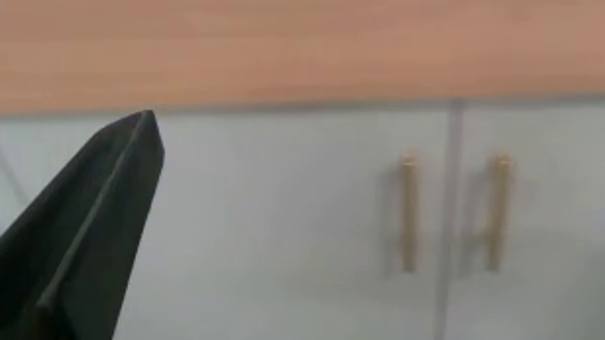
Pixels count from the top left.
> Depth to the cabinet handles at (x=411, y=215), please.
56.6 centimetres.
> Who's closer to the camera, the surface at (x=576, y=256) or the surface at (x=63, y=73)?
The surface at (x=63, y=73).
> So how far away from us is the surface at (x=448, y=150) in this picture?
53.0 centimetres.
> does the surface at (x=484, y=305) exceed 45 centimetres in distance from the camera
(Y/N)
Y.
